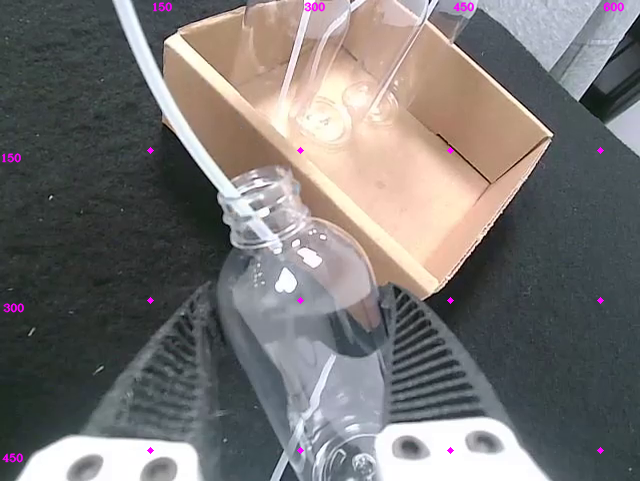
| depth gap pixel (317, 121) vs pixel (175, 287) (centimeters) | 7.6 |
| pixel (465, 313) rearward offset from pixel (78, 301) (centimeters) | 5.9 |
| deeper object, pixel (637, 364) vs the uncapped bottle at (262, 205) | pixel (637, 364) |
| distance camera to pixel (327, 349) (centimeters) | 12.6 |
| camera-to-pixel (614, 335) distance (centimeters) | 26.5 |
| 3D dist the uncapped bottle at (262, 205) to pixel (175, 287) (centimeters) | 8.9 |
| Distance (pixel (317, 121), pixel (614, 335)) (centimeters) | 21.4 |
